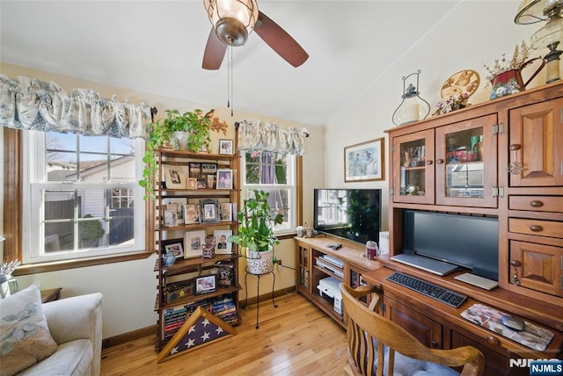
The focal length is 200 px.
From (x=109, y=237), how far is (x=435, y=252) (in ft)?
9.12

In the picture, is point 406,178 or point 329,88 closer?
point 406,178

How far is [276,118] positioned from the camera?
2.60 meters

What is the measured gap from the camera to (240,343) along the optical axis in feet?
6.00

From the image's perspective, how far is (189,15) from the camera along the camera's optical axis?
1.40 metres

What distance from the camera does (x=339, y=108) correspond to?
2.62m

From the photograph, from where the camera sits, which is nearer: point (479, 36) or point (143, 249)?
point (479, 36)

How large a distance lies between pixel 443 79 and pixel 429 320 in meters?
1.81

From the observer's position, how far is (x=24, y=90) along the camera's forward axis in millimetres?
1427

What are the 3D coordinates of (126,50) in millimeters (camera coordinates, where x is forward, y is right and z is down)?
(1562, -1218, -1080)

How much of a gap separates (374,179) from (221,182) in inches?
66.1

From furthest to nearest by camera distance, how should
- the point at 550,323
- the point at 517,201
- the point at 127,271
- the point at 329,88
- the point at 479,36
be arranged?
the point at 329,88 → the point at 127,271 → the point at 479,36 → the point at 517,201 → the point at 550,323

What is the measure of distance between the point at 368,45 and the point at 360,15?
30 centimetres

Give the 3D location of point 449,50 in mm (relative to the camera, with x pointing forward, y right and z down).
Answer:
(1616, 1360, -1117)

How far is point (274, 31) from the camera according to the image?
1.10 m

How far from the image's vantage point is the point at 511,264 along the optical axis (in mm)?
1062

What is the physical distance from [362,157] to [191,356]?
8.41 feet

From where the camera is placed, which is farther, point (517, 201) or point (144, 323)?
point (144, 323)

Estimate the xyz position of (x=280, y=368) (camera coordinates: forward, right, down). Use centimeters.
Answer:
(157, -1, 142)

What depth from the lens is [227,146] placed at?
2180 millimetres

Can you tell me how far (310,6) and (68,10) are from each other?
1.60 meters

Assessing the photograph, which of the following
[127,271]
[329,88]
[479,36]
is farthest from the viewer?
[329,88]

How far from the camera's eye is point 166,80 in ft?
6.11
